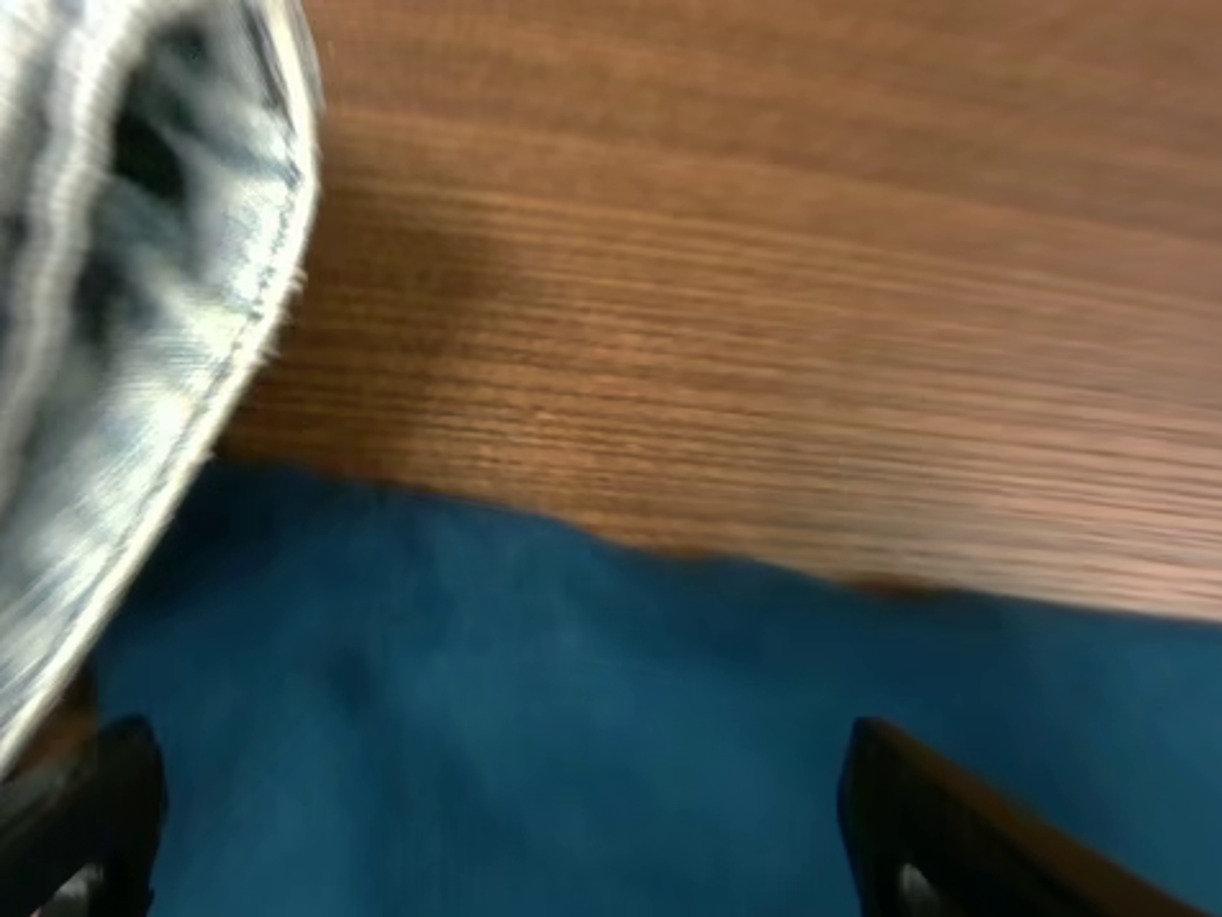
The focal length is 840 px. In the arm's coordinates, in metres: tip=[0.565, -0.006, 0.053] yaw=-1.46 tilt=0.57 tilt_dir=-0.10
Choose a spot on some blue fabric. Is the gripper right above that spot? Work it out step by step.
Blue fabric: pixel (499, 717)
Where the gripper would land: (460, 678)
Offset right in the image ≈ 0.007 m
Offset up in the image ≈ -0.007 m
Image right, in the arm's axes = (cos(yaw), sin(yaw)) = (cos(-1.46), sin(-1.46)) = (0.111, -0.994)
Image up, in the arm's axes = (-sin(yaw), cos(yaw)) = (0.994, 0.111)
Move = offset right × image right + offset up × image up = 0.007 × (0.111, -0.994) + (-0.007) × (0.994, 0.111) = (-0.006, -0.008) m
Target = tip + move = (0.565, -0.006) + (-0.006, -0.008) = (0.559, -0.014) m
Distance to move = √((-0.006)² + (-0.008)²) = 0.010 m
Lined up (within 0.02 m)? 0.010 < 0.02, so yes
